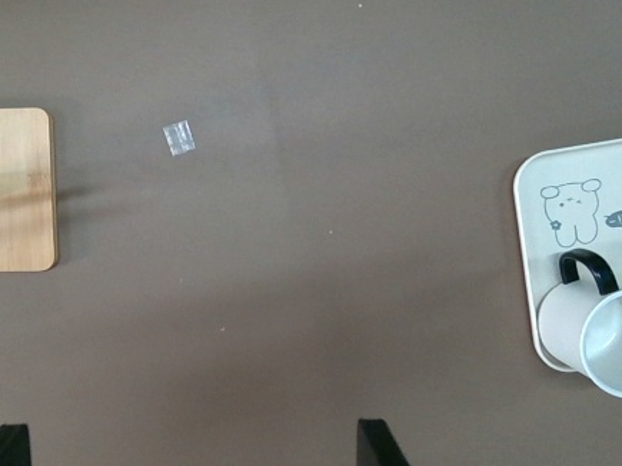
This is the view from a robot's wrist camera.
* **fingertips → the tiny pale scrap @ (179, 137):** 404 mm.
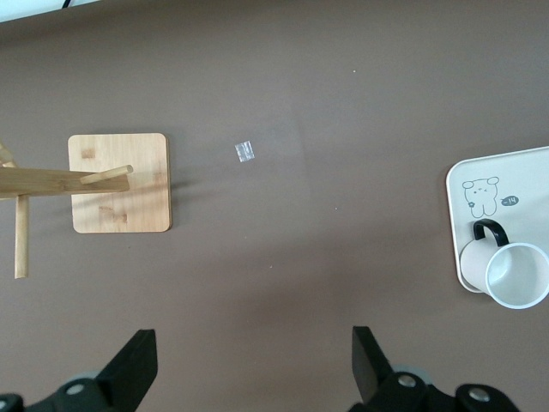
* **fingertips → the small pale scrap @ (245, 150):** 404 mm.
